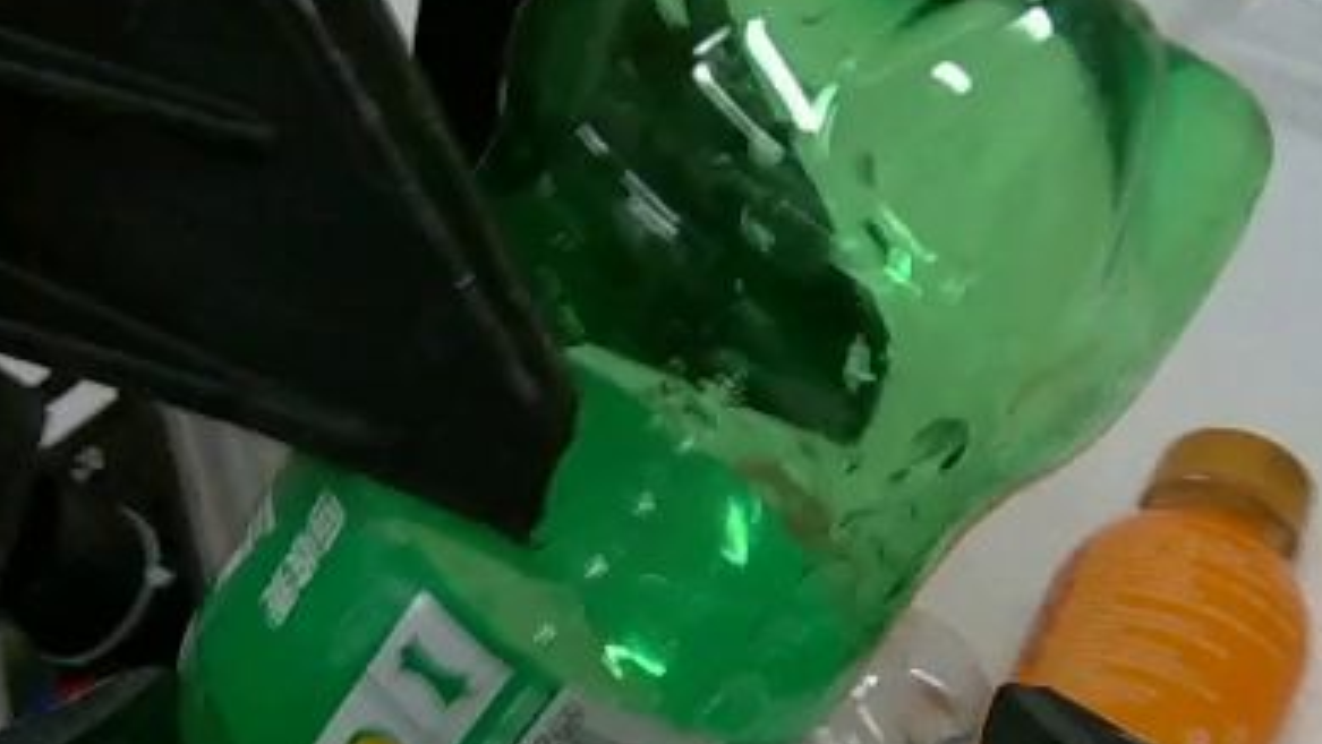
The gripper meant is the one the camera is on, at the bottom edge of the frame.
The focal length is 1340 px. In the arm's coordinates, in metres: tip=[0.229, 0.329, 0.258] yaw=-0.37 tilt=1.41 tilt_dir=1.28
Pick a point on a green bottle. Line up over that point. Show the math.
Green bottle: at (868, 195)
Going straight down, the gripper lands at: (583, 718)
Offset right in the image: about 0.046 m
Offset up in the image: about 0.028 m
Image right, in the arm's axes = (cos(yaw), sin(yaw)) = (cos(-0.37), sin(-0.37)) = (0.932, -0.362)
Image up, in the arm's axes = (-sin(yaw), cos(yaw)) = (0.362, 0.932)
Move = offset right * image right + offset up * image up = 0.046 * (0.932, -0.362) + 0.028 * (0.362, 0.932) = (0.053, 0.009) m
Goal = tip + move = (0.229, 0.329) + (0.053, 0.009) = (0.282, 0.338) m
Length of the move = sqrt(0.053^2 + 0.009^2) = 0.054 m
Already lined up (within 0.02 m)? 0.054 >= 0.02, so no
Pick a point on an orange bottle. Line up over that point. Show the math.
Orange bottle: at (1170, 626)
Going straight down, the gripper lands at: (583, 718)
Offset right in the image: about 0.059 m
Offset up in the image: about 0.078 m
Image right, in the arm's axes = (cos(yaw), sin(yaw)) = (cos(-0.37), sin(-0.37)) = (0.932, -0.362)
Image up, in the arm's axes = (-sin(yaw), cos(yaw)) = (0.362, 0.932)
Move = offset right * image right + offset up * image up = 0.059 * (0.932, -0.362) + 0.078 * (0.362, 0.932) = (0.083, 0.051) m
Goal = tip + move = (0.229, 0.329) + (0.083, 0.051) = (0.312, 0.380) m
Length of the move = sqrt(0.083^2 + 0.051^2) = 0.097 m
Already lined up (within 0.02 m)? 0.097 >= 0.02, so no
